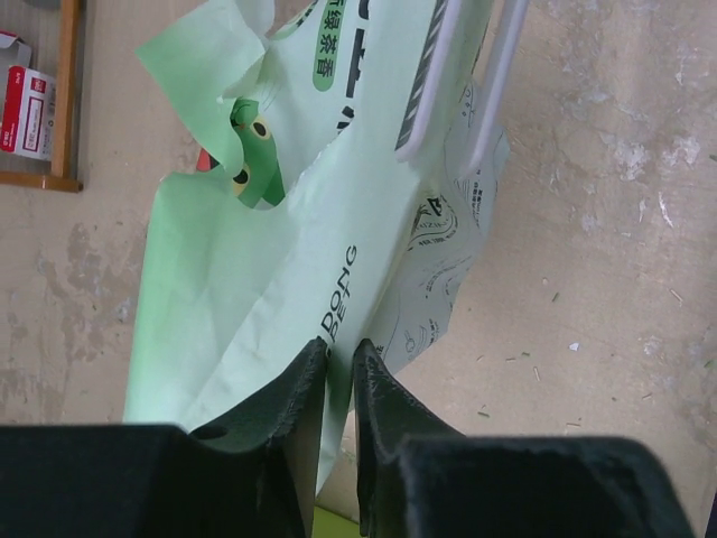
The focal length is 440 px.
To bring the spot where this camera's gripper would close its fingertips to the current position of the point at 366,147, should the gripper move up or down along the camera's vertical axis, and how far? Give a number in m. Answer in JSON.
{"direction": "up", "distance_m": 0.065}

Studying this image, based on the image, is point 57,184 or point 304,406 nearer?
point 304,406

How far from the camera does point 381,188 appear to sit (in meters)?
0.137

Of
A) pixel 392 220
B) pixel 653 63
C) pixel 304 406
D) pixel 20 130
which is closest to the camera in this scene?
pixel 304 406

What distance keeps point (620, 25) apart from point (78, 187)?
430 millimetres

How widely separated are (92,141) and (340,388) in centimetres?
36.8

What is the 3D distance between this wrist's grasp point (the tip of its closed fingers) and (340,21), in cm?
13.8

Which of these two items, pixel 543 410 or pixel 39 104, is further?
pixel 39 104

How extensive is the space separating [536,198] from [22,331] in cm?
47.9

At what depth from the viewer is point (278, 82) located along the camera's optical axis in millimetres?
206

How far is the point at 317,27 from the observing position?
192 mm

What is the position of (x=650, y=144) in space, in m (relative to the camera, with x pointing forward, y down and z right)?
(0.266, -0.079, 0.177)

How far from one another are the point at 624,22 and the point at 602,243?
0.444ft

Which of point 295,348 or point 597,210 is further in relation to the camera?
point 597,210

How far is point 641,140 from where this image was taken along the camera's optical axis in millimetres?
267

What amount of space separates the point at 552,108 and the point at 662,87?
62mm

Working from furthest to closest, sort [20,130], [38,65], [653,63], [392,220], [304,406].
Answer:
[38,65]
[20,130]
[653,63]
[392,220]
[304,406]

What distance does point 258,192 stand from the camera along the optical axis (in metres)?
0.203

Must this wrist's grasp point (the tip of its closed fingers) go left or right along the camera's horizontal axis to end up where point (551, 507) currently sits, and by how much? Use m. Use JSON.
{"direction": "right", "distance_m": 0.021}

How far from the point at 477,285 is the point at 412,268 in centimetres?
13.5

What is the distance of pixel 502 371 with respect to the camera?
301mm

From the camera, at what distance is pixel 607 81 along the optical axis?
26.9 cm

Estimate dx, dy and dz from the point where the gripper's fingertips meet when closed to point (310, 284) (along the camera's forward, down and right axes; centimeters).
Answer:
(0.3, -2.1, -1.0)

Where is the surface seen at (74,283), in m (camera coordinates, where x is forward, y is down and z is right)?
(0.399, 0.009, -0.268)

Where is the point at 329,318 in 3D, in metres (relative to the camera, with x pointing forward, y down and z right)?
(0.144, 0.015, -0.011)

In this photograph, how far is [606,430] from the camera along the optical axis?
286 mm

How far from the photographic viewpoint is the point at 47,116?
36.0cm
